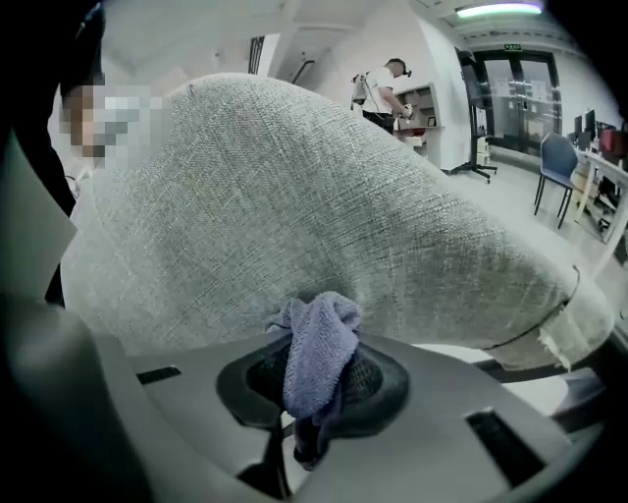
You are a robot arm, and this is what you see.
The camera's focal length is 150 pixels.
So how far is the spot at pixel <402, 136> from the spot at pixel <428, 132>?
(A) 0.4 m
(B) 0.3 m
(C) 0.6 m
Answer: (A)
Need depth of the spot at pixel <428, 132> from the camera.
(A) 1.4 m
(B) 0.7 m
(C) 0.3 m
Answer: (A)
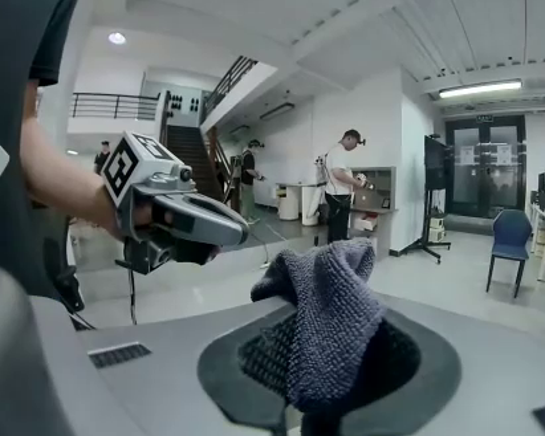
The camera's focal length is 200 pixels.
So how far is the spot at pixel <314, 96> from the spot at pixel <377, 101>?
(A) 0.9 m
(B) 1.6 m
Answer: (B)
Need depth of the spot at pixel <340, 52> from the camera.
(A) 7.7 m
(B) 3.3 m
(C) 5.0 m
(D) 2.1 m
Answer: (D)
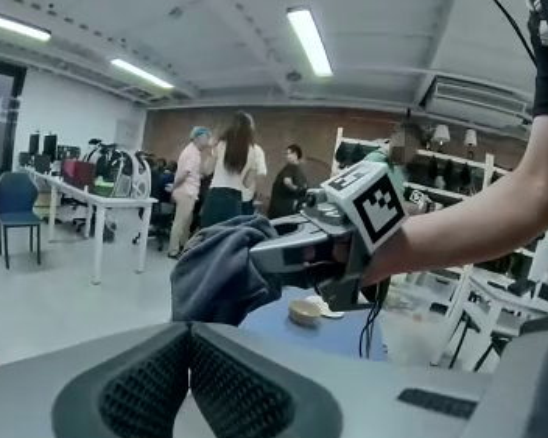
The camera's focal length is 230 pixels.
So how far is the spot at pixel <77, 211> from the cloth at <220, 270>?
(A) 4.7 m
(B) 3.3 m
Answer: (A)
Need depth of the spot at pixel <172, 176> from the camera.
(A) 3.0 m
(B) 9.1 m
(C) 5.2 m
(D) 15.6 m
Answer: (A)
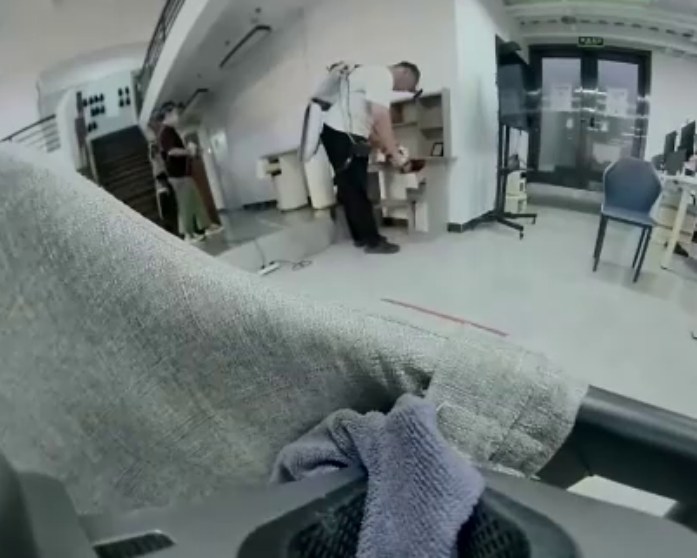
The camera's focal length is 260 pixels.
So how far is the spot at pixel <331, 190> from the spot at pixel <223, 252>?
(A) 1.6 m
(B) 0.9 m
Answer: (A)
Need depth of the spot at pixel <355, 265> from the camera.
(A) 0.4 m
(B) 0.7 m
(C) 1.2 m
(D) 2.2 m
Answer: (D)
